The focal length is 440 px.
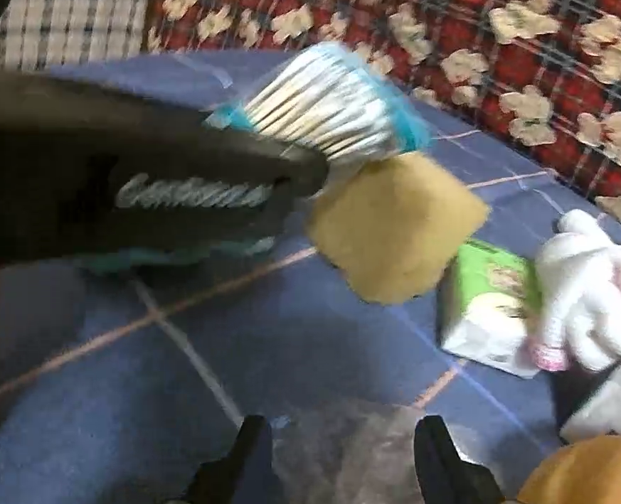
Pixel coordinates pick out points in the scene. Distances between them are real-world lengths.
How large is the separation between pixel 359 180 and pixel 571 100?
14.18 inches

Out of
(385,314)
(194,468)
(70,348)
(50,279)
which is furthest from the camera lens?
(385,314)

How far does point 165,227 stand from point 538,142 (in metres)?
0.490

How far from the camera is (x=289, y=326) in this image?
173mm

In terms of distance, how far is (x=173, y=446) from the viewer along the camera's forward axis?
121 millimetres

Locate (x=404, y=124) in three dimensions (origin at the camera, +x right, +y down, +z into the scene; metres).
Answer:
(0.033, -0.046, 0.149)

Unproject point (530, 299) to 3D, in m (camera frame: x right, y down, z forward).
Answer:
(0.102, 0.020, 0.184)

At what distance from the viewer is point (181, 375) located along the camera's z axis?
0.142m

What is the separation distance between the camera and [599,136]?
0.389 metres

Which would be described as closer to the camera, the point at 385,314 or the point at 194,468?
the point at 194,468

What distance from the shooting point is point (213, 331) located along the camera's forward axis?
0.528 feet

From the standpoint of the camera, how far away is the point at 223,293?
0.178m

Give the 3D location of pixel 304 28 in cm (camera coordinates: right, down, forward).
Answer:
(-1.6, -37.5, 66.3)

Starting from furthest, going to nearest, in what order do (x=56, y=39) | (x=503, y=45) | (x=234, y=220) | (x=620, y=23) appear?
(x=56, y=39), (x=503, y=45), (x=620, y=23), (x=234, y=220)

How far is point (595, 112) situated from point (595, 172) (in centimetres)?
6.9

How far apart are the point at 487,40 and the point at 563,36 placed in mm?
92

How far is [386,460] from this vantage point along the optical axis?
0.130 m

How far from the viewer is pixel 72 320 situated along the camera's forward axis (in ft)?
0.484

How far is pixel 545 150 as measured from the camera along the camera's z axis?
444mm

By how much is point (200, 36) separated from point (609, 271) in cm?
86.2

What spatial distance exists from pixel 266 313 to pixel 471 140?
373 millimetres

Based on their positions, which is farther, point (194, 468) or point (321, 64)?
point (321, 64)
